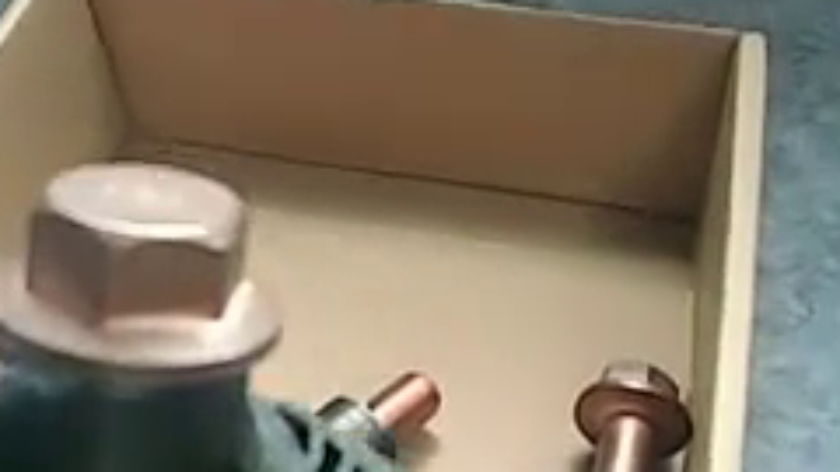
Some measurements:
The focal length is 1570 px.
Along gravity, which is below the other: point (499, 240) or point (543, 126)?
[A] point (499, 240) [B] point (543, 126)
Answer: [A]
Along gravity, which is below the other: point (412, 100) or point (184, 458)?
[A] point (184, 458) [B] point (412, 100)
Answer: [B]
